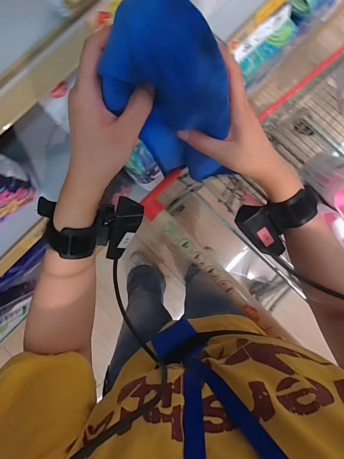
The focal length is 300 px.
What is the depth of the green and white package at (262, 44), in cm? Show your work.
Edges: (291, 8), (237, 62)
True span: about 27.0 cm
Span in pixels = sqrt((291 - 237)^2 + (62 - 8)^2) = 76 px
Distance from the camera = focal length * true span / span in pixels = 300 * 27.0 / 76 = 106.6 cm
